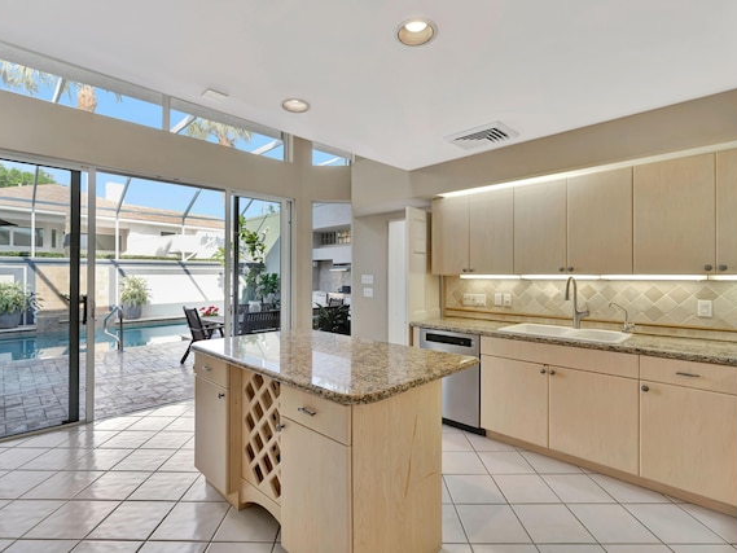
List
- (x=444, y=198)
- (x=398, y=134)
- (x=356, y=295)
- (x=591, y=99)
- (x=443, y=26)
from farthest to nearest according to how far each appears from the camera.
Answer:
(x=356, y=295) → (x=444, y=198) → (x=398, y=134) → (x=591, y=99) → (x=443, y=26)

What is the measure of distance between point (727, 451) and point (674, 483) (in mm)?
342

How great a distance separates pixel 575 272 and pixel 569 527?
169 cm

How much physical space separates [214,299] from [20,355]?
182cm

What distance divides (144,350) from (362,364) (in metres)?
5.86

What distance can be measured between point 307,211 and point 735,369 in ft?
13.4

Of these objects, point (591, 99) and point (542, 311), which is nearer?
point (591, 99)

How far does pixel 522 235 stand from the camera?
10.4 feet

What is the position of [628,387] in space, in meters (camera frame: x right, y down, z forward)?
(1.61, 0.69, 2.37)

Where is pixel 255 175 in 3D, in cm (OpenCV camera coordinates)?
(-131, -117, 432)

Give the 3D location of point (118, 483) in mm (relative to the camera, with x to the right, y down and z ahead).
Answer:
(-1592, 1318, 2348)

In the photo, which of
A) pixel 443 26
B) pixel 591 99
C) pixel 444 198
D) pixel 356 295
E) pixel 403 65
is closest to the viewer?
pixel 443 26

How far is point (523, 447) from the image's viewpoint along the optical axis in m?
2.92

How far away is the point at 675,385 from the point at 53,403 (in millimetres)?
4572

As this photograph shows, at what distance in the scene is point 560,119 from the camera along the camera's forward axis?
8.47 feet

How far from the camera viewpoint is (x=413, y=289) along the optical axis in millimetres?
3605

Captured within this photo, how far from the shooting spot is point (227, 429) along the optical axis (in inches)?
80.7

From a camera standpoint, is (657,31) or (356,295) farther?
(356,295)

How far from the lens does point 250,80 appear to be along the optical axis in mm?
2075

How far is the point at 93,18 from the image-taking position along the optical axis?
1.56m

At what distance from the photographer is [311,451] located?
155 centimetres

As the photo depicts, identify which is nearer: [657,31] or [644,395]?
[657,31]

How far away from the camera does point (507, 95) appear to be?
2.25m
